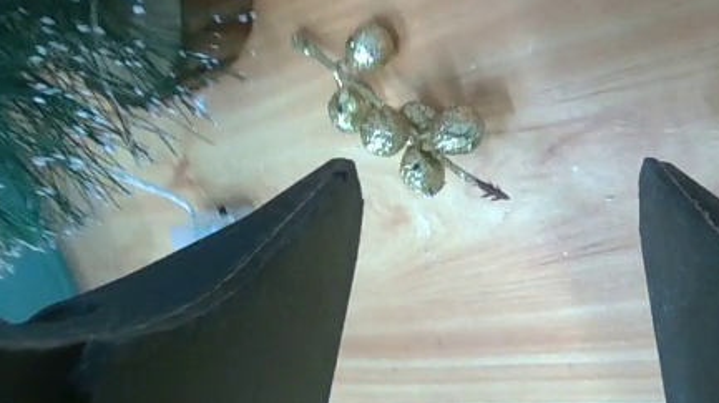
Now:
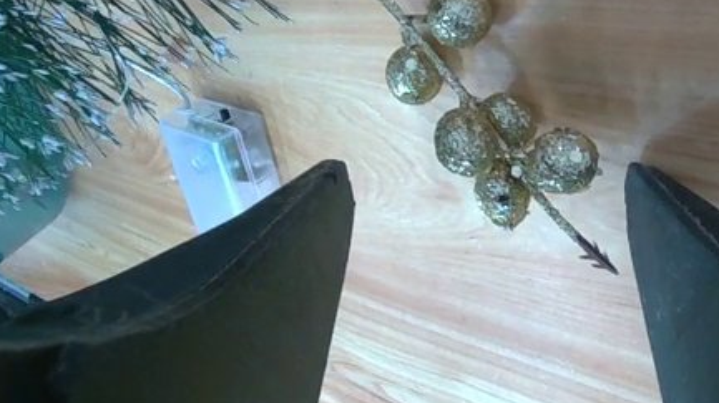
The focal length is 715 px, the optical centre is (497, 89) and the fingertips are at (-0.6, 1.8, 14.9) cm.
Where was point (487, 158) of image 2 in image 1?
[403, 143]
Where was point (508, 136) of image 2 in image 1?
[419, 127]
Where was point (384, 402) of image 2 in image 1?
out of view
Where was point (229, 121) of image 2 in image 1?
[226, 214]
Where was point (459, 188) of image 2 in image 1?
[406, 206]
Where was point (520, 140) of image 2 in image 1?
[428, 127]
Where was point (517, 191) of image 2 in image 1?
[430, 163]
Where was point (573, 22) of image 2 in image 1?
[447, 30]
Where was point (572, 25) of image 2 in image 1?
[446, 32]
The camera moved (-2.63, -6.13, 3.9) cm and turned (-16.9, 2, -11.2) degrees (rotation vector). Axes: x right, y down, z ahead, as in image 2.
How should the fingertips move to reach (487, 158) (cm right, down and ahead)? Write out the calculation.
In image 1: (403, 143)
Lens distortion: small
Corrected for the turn = (403, 143) rotated by (16.9, -2, 11.2) degrees = (387, -92)
Parallax in y = -92 − 158 = -250 px
Pixels from centre = -92 − 89 = -181 px
Depth = (focal length × move down − pixels from centre × move ahead) / parallax = (715 × (-6.13) − (-181) × 3.9) / (-250) = (-4382.95 − (-705.9)) / (-250) = -3677.05 / (-250) = 14.7 cm
Right of the camera = (x − centre x) × depth / focal length = (487 − 497) × 14.7 / 715 = -0.2 cm
Down from the camera = (y − centre y) × depth / focal length = (158 − 89) × 14.7 / 715 = 1.4 cm
From the fingertips = (right, down, depth) − fingertips = (-0.2, 1.4, 14.7) − (-0.6, 1.8, 14.9) = (0.4, -0.4, -0.2) cm
Is that point where the fingertips would close? yes
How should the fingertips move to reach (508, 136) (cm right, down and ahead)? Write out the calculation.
In image 1: (419, 127)
Lens distortion: small
Corrected for the turn = (419, 127) rotated by (16.9, -2, 11.2) degrees = (406, -106)
Parallax in y = -106 − 136 = -242 px
Pixels from centre = -106 − 89 = -195 px
Depth = (focal length × move down − pixels from centre × move ahead) / parallax = (715 × (-6.13) − (-195) × 3.9) / (-242) = (-4382.95 − (-760.5)) / (-242) = -3622.45 / (-242) = 15.0 cm
Right of the camera = (x − centre x) × depth / focal length = (508 − 497) × 15.0 / 715 = 0.2 cm
Down from the camera = (y − centre y) × depth / focal length = (136 − 89) × 15.0 / 715 = 1.0 cm
From the fingertips = (right, down, depth) − fingertips = (0.2, 1.0, 15.0) − (-0.6, 1.8, 14.9) = (0.8, -0.8, 0.1) cm
Is that point where the fingertips would close? maybe
